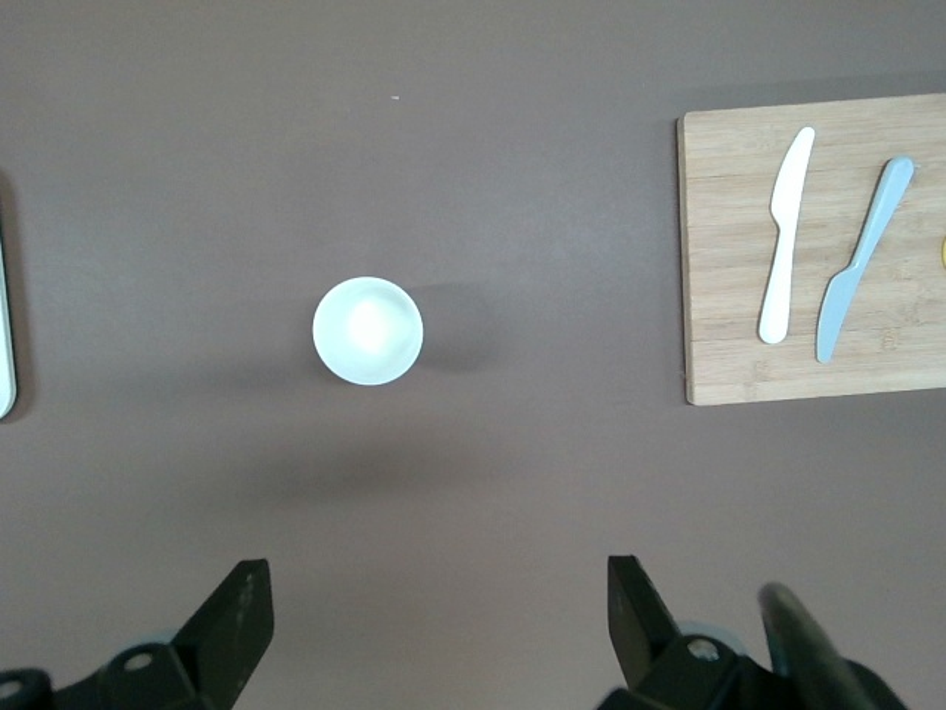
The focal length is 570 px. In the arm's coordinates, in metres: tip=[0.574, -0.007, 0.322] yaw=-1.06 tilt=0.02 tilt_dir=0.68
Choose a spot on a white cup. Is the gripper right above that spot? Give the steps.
White cup: at (365, 324)
Spot straight below the gripper: (461, 390)
Offset right in the picture ≈ -0.072 m
Offset up in the picture ≈ 0.058 m
Picture right, in the arm's axes = (cos(yaw), sin(yaw)) = (cos(-1.06), sin(-1.06)) = (0.489, -0.872)
Picture up, in the arm's axes = (-sin(yaw), cos(yaw)) = (0.872, 0.489)
Move = offset right × picture right + offset up × picture up = -0.072 × (0.489, -0.872) + 0.058 × (0.872, 0.489) = (0.015, 0.091) m
New position = tip + move = (0.574, -0.007) + (0.015, 0.091) = (0.589, 0.084) m
Length of the move = √(0.015² + 0.091²) = 0.092 m
Lined up (within 0.02 m)? 0.092 ≥ 0.02, so no
